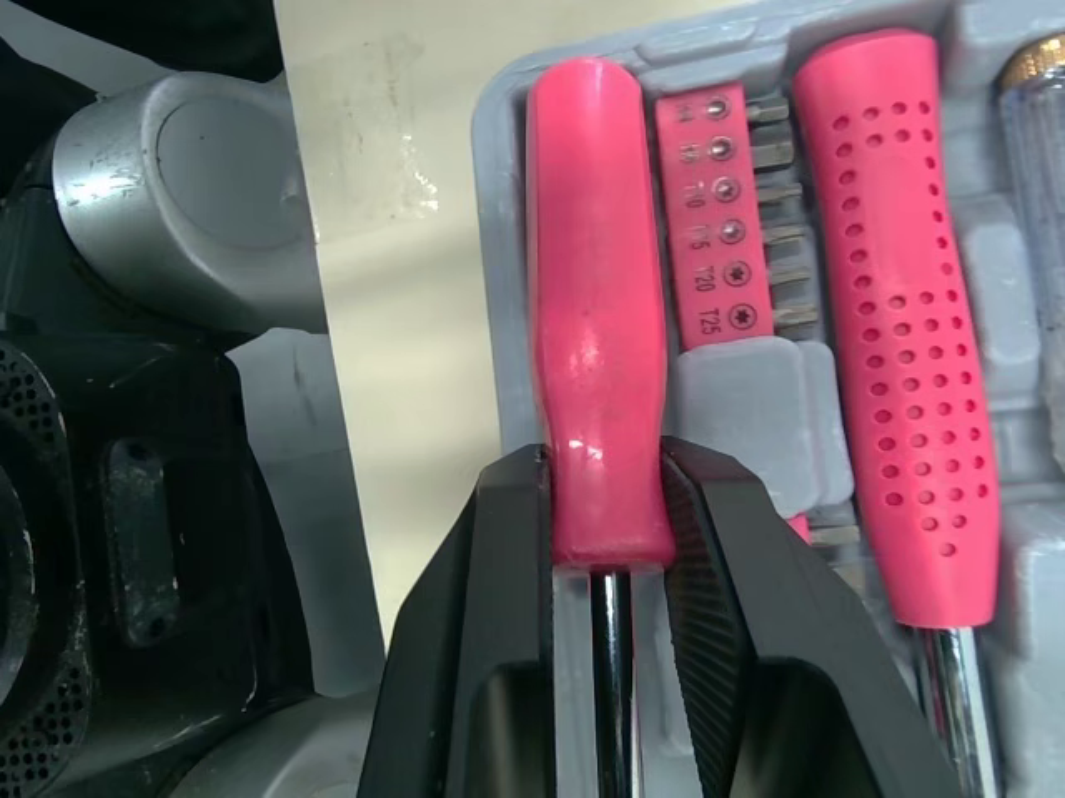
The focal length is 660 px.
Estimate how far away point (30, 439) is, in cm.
16.7
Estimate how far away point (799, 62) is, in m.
0.121
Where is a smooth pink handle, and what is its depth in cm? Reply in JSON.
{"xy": [591, 250], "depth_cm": 10.0}
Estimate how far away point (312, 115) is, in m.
0.158
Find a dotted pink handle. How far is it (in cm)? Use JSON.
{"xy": [899, 300], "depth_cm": 11.1}
